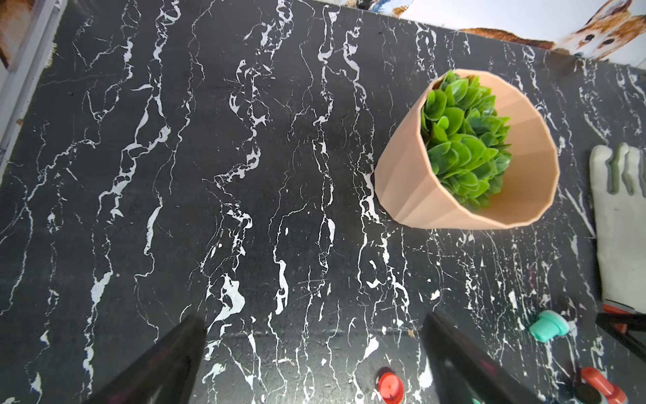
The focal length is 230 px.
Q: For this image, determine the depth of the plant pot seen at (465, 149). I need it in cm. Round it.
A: approximately 18cm
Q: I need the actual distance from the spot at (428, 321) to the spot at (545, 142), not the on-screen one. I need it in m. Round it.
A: approximately 0.21m
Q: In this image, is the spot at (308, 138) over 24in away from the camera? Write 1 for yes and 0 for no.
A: 0
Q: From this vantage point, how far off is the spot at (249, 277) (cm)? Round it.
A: approximately 24cm
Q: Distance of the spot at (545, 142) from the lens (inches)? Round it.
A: approximately 8in
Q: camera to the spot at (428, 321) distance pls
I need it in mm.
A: approximately 94mm
